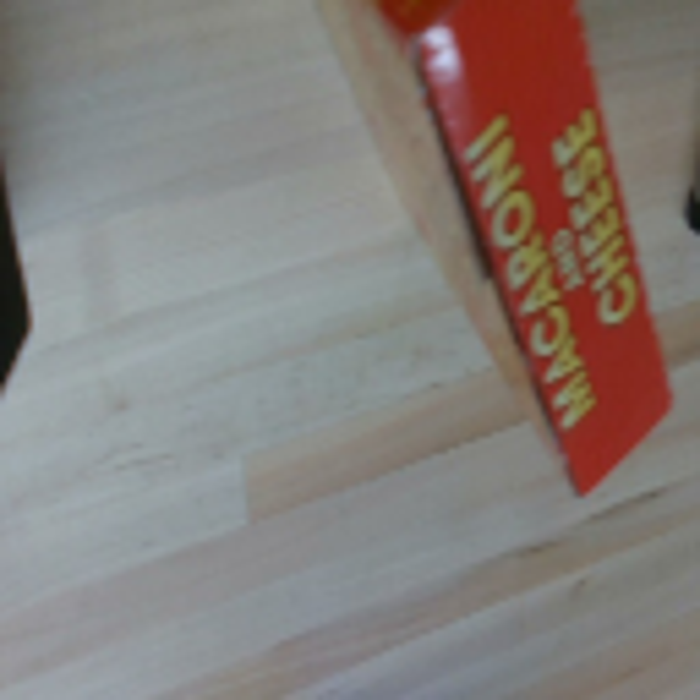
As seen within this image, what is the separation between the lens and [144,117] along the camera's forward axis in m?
0.28

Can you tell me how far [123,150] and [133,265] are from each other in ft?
0.13

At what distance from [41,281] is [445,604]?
0.947 feet

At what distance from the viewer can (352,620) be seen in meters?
0.43

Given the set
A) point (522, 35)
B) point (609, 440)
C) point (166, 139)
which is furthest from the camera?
point (166, 139)

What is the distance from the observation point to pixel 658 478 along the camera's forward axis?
47.0 centimetres

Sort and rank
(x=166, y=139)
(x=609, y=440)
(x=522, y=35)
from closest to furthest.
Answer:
(x=522, y=35) < (x=609, y=440) < (x=166, y=139)

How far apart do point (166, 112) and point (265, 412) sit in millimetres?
125

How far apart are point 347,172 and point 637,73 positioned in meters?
0.16

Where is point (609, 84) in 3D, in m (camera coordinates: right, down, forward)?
(0.132, -0.101, 0.349)

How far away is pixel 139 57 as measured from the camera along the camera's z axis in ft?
0.91

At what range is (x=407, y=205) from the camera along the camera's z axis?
311mm

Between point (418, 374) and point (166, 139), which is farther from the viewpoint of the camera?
point (418, 374)

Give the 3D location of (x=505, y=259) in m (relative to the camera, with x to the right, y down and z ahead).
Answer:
(0.039, -0.017, 0.169)

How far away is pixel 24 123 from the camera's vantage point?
0.27 metres

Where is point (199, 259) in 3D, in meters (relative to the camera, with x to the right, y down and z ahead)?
(-0.070, -0.031, 0.314)

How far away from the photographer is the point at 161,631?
0.38 m

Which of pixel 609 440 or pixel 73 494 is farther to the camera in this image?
pixel 73 494

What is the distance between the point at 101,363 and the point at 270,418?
87mm

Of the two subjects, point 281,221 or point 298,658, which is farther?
point 298,658

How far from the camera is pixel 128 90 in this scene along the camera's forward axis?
279 millimetres

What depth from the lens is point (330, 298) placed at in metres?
0.34
